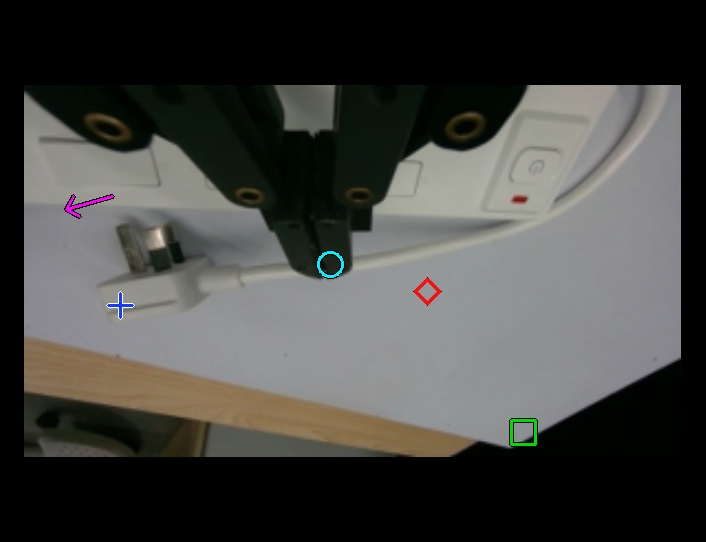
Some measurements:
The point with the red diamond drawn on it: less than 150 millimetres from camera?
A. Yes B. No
B
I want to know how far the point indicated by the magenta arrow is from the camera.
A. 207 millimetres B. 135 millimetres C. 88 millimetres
B
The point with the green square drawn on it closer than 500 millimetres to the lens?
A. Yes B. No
A
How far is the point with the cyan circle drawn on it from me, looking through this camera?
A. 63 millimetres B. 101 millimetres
B
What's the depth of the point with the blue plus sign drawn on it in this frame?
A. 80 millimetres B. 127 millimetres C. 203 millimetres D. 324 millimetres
B
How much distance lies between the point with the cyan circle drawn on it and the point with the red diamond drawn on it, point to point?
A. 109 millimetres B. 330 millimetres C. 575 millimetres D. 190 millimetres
A
